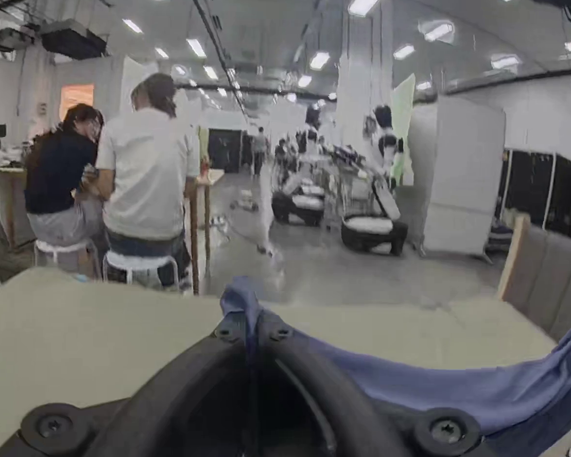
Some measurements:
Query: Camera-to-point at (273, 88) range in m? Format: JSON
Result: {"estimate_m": 6.90}
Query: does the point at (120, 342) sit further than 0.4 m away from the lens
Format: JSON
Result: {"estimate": true}
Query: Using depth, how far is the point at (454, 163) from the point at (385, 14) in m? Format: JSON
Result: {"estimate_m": 4.32}
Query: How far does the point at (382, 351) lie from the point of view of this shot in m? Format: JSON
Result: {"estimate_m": 0.71}
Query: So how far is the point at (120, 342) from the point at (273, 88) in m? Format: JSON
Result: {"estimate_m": 7.54}
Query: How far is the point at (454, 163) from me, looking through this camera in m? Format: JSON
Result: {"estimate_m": 2.68}
